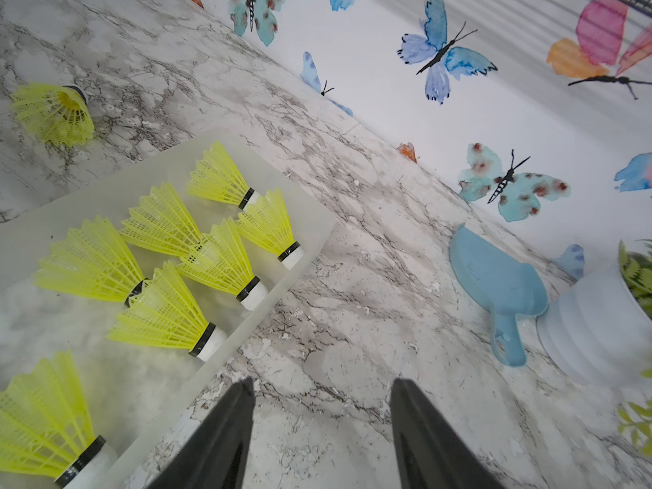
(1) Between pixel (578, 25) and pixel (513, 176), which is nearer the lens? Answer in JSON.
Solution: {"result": "pixel (578, 25)"}
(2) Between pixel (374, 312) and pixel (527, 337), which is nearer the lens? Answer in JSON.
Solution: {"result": "pixel (374, 312)"}
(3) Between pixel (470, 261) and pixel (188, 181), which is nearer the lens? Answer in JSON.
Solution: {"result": "pixel (188, 181)"}
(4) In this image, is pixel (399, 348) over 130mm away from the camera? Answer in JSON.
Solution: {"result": true}
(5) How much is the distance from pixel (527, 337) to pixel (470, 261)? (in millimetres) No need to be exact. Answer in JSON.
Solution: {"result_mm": 109}
